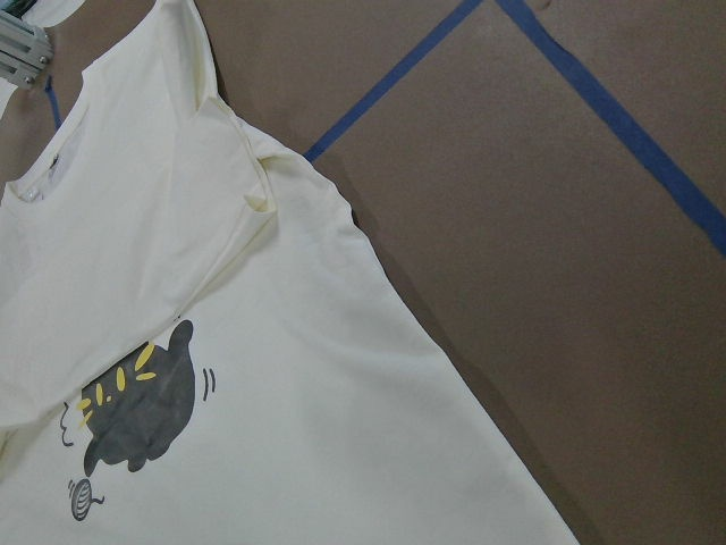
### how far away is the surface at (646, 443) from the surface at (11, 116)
Best guess: 741 mm.

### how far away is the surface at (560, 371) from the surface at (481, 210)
Best guess: 90 mm.

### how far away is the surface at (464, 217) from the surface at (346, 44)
Best guess: 156 mm.

